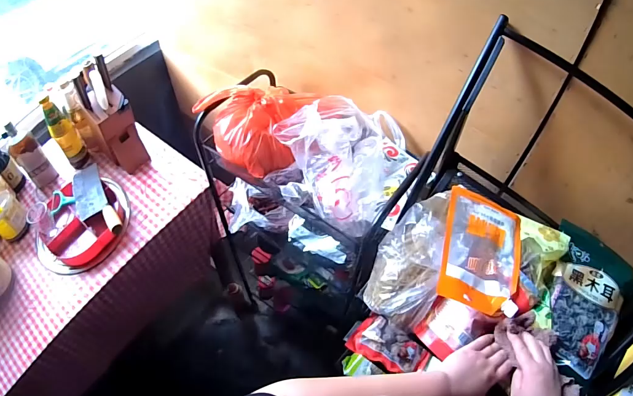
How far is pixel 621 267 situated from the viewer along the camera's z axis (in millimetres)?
528

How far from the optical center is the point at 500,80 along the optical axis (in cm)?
58.6

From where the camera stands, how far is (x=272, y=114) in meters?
0.735

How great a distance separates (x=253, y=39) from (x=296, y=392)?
2.752 ft

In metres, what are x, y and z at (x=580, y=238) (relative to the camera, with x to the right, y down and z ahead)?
(0.486, 0.056, 0.569)

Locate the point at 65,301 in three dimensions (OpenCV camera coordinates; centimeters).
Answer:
(-57.9, 22.2, 70.6)

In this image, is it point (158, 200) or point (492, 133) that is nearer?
point (492, 133)

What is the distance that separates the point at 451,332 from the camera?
0.542 m

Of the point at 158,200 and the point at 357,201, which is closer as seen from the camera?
the point at 357,201

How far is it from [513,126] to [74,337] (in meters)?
1.045

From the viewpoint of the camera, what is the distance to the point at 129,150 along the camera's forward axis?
897mm

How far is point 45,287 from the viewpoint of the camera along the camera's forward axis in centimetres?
72.0

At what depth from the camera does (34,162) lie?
2.671 ft

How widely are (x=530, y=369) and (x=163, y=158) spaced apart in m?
0.953

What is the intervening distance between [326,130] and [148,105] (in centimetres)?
90.3

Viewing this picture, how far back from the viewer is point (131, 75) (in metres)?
1.231

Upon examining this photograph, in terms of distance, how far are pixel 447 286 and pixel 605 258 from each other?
34.7 cm

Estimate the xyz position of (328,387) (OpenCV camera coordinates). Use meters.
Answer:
(0.015, 0.206, 0.378)

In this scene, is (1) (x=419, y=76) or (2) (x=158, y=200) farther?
(2) (x=158, y=200)

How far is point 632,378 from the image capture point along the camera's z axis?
44.7 centimetres

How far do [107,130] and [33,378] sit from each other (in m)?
0.639
